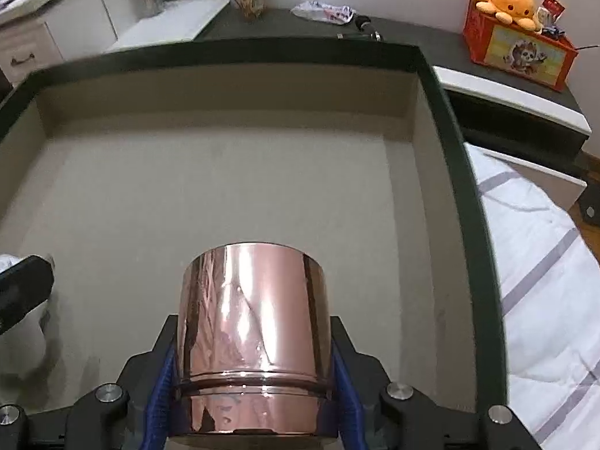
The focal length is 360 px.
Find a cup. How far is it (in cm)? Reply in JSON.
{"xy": [255, 344], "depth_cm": 8.5}
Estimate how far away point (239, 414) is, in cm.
7.5
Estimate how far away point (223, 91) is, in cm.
21.7
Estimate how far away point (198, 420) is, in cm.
7.6
